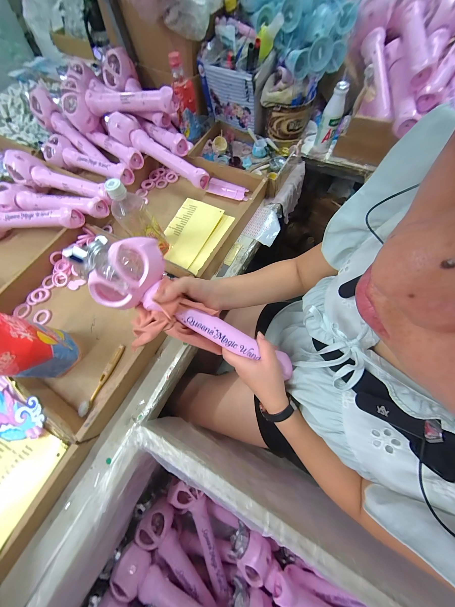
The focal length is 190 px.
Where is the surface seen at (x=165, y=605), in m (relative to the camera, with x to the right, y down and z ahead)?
(-0.138, 0.674, 0.428)

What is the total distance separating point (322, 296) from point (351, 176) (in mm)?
559

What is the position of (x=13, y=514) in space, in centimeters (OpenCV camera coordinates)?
(-31.0, 30.6, 27.8)

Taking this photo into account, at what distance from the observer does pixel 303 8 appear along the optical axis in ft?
1.486

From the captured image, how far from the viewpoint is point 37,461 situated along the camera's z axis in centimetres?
31.3

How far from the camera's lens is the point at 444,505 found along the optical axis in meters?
0.141

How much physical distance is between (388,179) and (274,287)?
21.2cm

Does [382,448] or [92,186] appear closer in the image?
[382,448]

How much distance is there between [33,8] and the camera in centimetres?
100.2

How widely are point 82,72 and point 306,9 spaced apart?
0.611m

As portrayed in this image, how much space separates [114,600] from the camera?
1.418 ft

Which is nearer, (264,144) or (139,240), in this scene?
(139,240)

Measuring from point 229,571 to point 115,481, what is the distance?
1.753 feet

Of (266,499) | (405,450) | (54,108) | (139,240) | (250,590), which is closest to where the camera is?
(405,450)

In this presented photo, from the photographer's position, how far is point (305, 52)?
1.513 feet

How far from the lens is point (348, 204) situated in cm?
21.9

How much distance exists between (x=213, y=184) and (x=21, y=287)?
556mm

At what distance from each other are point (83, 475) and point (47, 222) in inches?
21.43

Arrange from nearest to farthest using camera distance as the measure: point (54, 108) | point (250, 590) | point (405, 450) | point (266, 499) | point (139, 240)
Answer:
point (405, 450) < point (139, 240) < point (266, 499) < point (250, 590) < point (54, 108)

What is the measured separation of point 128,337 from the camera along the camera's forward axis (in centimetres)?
41.1

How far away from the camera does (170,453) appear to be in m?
0.315

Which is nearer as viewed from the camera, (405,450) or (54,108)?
(405,450)

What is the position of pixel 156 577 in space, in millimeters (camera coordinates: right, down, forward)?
(-168, 652, 457)
